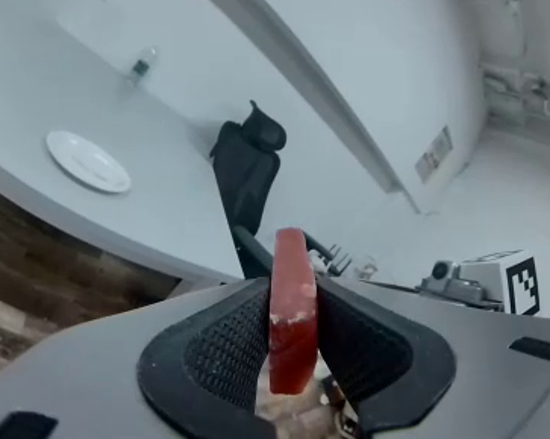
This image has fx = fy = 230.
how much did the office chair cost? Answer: i can't tell the chair's price from a photo.
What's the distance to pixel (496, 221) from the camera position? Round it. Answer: 1.79 m
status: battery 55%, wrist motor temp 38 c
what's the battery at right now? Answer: the battery is at 55%.
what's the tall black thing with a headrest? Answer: an office chair
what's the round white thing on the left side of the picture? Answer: it looks like a white plate.
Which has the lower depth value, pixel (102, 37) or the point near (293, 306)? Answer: the point near (293, 306)
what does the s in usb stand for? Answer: serial
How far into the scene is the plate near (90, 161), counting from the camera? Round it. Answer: 0.35 m
